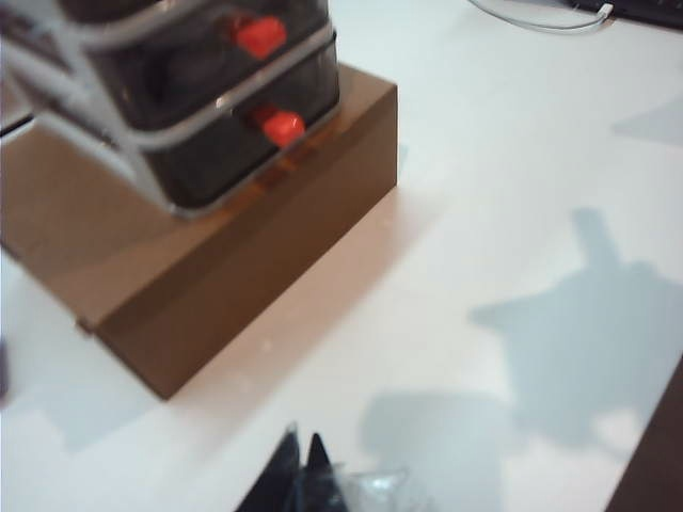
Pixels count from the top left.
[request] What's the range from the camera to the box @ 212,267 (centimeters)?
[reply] Approximately 26.3 centimeters.
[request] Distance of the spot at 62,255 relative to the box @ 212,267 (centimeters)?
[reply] Approximately 7.6 centimeters.
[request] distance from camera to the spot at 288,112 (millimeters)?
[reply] Approximately 262 millimeters.
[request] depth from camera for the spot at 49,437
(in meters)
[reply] Approximately 0.288 meters.
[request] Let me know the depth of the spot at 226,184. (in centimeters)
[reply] Approximately 25.8 centimeters.
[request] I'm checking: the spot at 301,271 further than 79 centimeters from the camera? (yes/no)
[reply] No.
